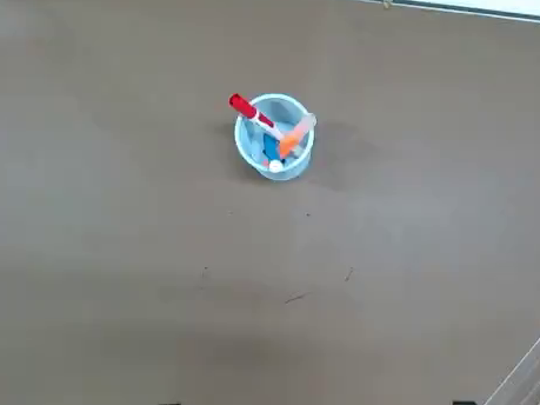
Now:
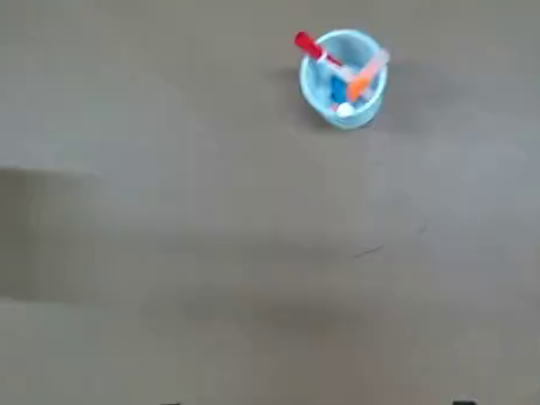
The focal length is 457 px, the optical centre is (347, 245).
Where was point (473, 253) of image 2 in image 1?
[395, 299]
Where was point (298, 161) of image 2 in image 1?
[230, 211]
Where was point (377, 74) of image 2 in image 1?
[305, 134]
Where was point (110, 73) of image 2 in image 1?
[41, 119]
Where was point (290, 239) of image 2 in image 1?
[221, 285]
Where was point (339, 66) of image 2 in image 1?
[270, 125]
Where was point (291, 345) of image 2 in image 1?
[219, 391]
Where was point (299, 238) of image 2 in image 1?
[230, 284]
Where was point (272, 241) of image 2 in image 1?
[203, 287]
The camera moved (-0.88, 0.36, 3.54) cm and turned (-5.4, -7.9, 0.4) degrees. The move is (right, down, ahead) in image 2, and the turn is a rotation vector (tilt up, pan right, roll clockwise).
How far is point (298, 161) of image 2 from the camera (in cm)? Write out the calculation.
Match in image 1: (230, 211)
Lens distortion: small
With the camera's turn undone = (230, 211) rotated by (5.4, 7.9, -0.4) degrees = (294, 169)
Parallax in y = 169 - 161 = 8 px, too small to triangulate
Depth: about 59.2 cm
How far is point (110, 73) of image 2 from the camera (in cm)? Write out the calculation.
Match in image 1: (41, 119)
Lens distortion: small
With the camera's turn undone = (41, 119) rotated by (5.4, 7.9, -0.4) degrees = (117, 85)
Parallax in y = 85 - 73 = 12 px
Pixels from centre = 85 - 245 = -160 px
Depth = (focal length * move down - pixels from centre * move ahead) / parallax = (457 * 0.36 - (-160) * 3.54) / 12 = (164.52 - (-566.4)) / 12 = 730.92 / 12 = 60.9 cm
